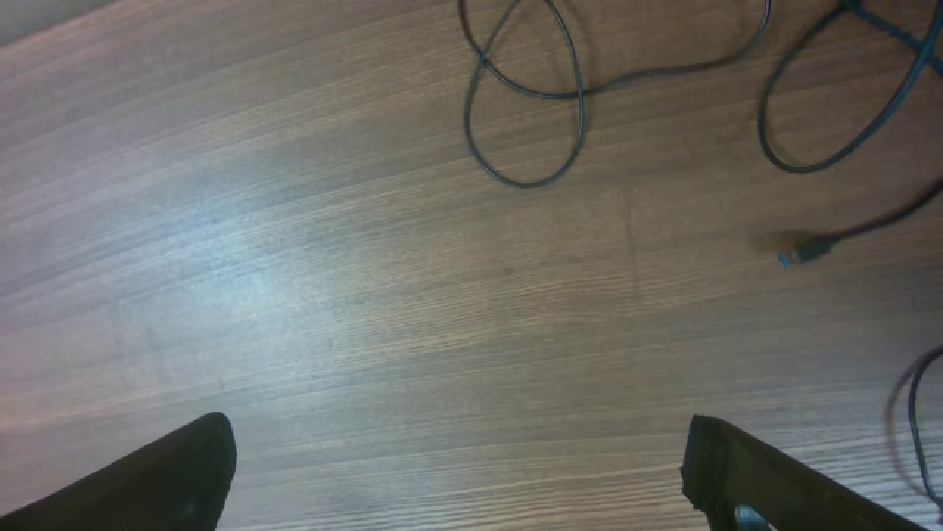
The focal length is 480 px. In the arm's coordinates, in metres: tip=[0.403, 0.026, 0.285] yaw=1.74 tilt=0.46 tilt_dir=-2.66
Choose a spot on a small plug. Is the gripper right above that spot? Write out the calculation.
Small plug: at (814, 248)
Where the gripper would land: (522, 310)
Gap right in the picture ≈ 0.215 m
Gap up in the picture ≈ 0.051 m
Picture right, in the arm's axes = (cos(yaw), sin(yaw)) = (cos(1.74), sin(1.74)) = (-0.168, 0.986)
Picture up, in the arm's axes = (-sin(yaw), cos(yaw)) = (-0.986, -0.168)
Move = gap right * picture right + gap up * picture up = 0.215 * (-0.168, 0.986) + 0.051 * (-0.986, -0.168) = (-0.086, 0.203) m
Target = tip + move = (0.403, 0.026) + (-0.086, 0.203) = (0.317, 0.229) m
Distance to move = sqrt((-0.086)^2 + 0.203^2) = 0.220 m
Lined up (within 0.02 m)? 0.220 >= 0.02, so no
